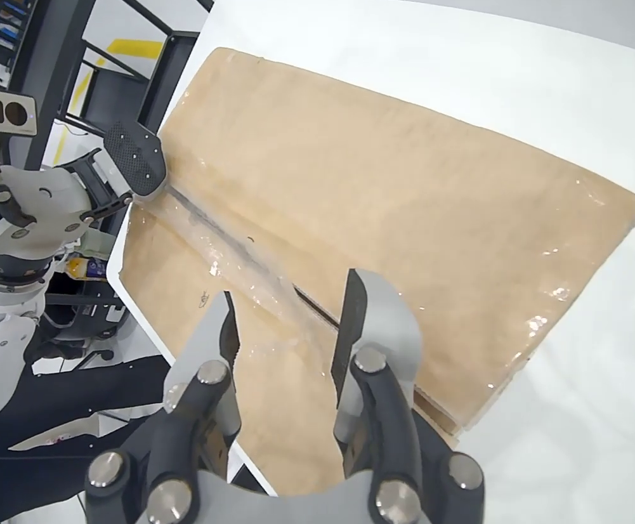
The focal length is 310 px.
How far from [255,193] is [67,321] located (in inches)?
52.66

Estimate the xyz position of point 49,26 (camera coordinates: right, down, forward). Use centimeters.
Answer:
(-56.2, -49.8, 59.0)

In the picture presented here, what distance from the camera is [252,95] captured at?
0.245m

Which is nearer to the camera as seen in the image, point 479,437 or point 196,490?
point 196,490

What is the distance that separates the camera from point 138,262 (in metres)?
0.292

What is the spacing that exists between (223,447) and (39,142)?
0.747m

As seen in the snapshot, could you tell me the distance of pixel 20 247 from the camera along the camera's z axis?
0.198 metres

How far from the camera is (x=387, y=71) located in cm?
36.8

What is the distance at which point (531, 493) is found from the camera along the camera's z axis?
24.0 centimetres

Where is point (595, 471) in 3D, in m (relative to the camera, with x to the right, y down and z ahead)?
(0.217, 0.162, 0.221)

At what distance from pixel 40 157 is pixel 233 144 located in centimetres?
57.5

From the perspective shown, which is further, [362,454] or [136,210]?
[136,210]

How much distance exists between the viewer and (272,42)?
466mm

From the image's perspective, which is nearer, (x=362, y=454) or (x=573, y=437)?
(x=362, y=454)

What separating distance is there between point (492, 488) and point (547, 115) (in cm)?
33.3

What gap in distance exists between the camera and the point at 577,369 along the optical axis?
0.777 feet

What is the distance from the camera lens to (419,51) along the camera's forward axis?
1.152 ft
